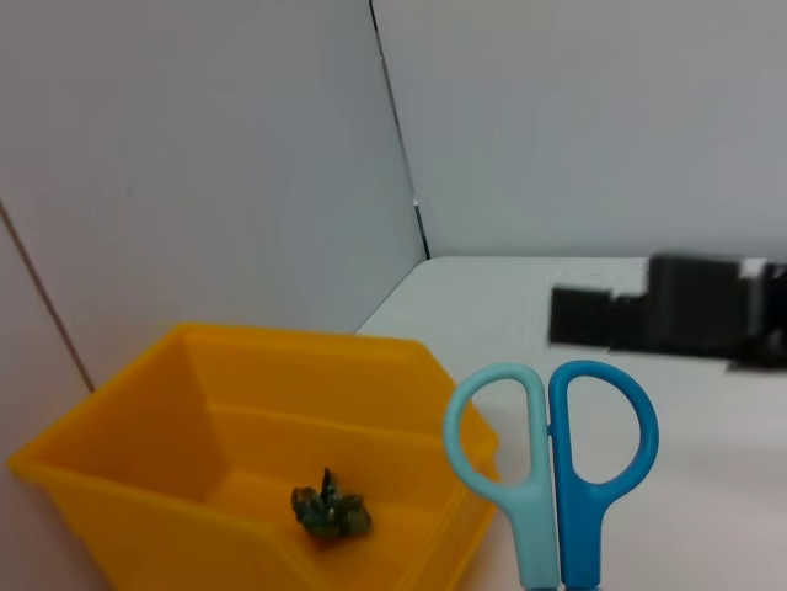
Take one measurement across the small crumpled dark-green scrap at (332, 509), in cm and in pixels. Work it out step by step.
Physical span ~ 3.8 cm
Edge pixels: (303, 528), (357, 494)
Span in pixels = sqrt((357 - 303)**2 + (528 - 494)**2) = 64 px
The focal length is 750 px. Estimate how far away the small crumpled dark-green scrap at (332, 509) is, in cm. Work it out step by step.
Distance from the camera = focal length * physical span / span in pixels = 750 * 3.8 / 64 = 44.5 cm
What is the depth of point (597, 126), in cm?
63.0
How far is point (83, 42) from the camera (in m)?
0.423
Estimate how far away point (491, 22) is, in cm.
62.4
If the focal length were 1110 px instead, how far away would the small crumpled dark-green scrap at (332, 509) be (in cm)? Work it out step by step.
Distance from the camera = focal length * physical span / span in pixels = 1110 * 3.8 / 64 = 65.9 cm
